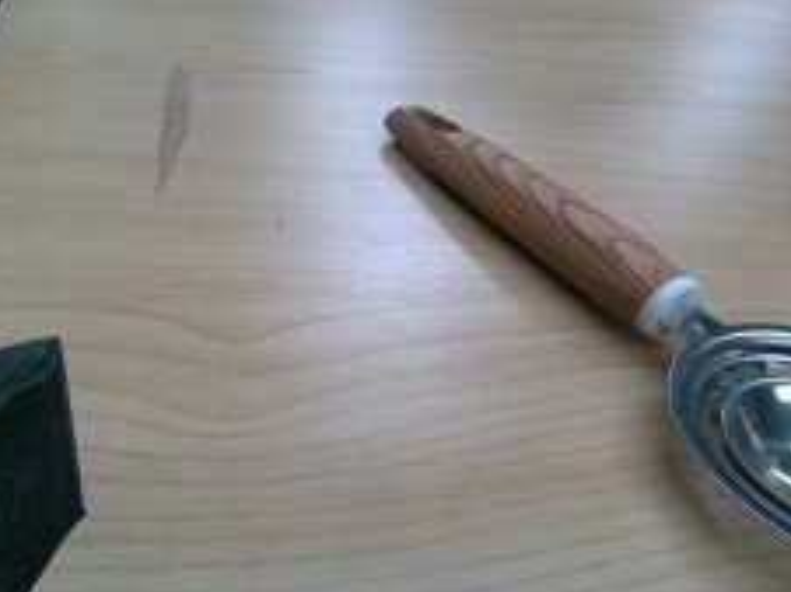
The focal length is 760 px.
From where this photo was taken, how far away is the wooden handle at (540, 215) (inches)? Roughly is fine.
Estimated at 8 inches.
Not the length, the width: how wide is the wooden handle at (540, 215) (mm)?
Something like 18 millimetres.
